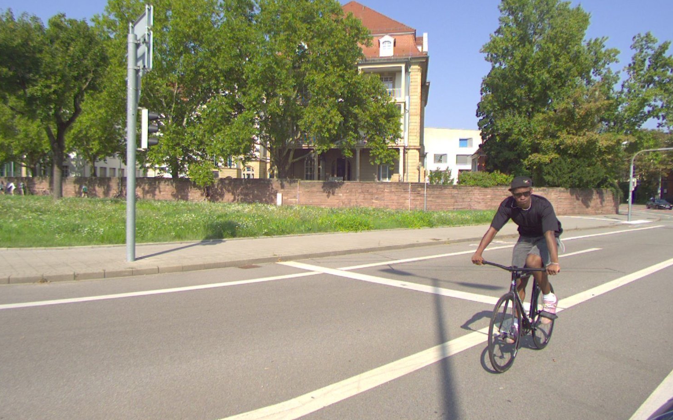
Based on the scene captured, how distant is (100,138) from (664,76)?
177 ft

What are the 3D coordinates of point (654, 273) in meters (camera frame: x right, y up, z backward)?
(6.45, -1.25, -10.02)

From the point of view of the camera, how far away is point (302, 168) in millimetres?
51843

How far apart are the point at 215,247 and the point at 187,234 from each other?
156cm

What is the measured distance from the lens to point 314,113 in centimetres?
3362

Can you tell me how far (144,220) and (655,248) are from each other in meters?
15.9

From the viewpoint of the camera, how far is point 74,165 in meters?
64.5

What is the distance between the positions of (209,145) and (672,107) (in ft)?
126

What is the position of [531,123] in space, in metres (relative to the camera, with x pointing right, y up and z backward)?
(19.23, 8.30, -47.12)

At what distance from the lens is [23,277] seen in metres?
7.46

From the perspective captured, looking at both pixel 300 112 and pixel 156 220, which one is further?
pixel 300 112

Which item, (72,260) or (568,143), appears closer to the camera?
(72,260)

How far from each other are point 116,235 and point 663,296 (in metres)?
11.3

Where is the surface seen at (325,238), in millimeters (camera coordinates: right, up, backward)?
(-384, -861, -14417)

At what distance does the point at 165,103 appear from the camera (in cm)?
4224

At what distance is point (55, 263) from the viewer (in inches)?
335

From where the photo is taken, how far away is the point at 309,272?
9.23 m

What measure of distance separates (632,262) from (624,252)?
251 cm

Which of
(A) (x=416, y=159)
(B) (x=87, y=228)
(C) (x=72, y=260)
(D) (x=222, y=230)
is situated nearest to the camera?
(C) (x=72, y=260)

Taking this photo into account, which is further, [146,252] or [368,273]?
[146,252]

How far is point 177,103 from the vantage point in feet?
139

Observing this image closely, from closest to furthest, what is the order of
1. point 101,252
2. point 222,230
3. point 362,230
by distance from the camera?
1. point 101,252
2. point 222,230
3. point 362,230

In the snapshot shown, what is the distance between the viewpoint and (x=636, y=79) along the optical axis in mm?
42639
